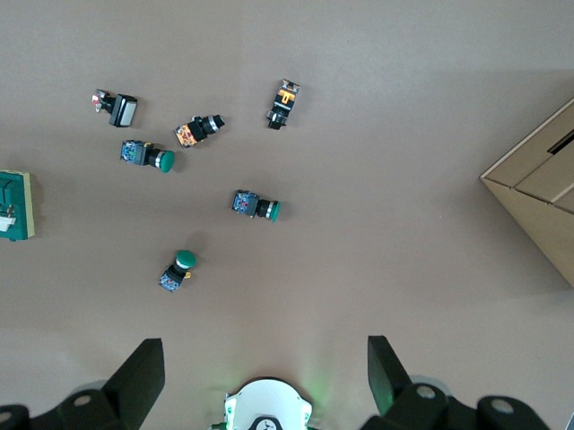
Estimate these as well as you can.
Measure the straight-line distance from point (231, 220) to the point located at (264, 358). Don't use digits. thirty-one centimetres
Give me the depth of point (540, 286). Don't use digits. sixty-six centimetres
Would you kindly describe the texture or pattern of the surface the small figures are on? The surface looks plain and mostly smooth, with no bold pattern.
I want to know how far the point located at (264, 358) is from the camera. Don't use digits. seventy-three centimetres
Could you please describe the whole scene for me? Several small toy figures are scattered over a plain, light grey-beige surface, seen from above. A teal object sits at the left edge and a tan, box-like object at the right edge. Black gripper parts and a white rounded device appear along the bottom.
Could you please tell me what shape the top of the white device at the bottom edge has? Its top is rounded, like a dome.
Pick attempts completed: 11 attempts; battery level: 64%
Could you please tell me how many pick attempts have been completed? 11 attempts
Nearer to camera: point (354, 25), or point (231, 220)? point (354, 25)
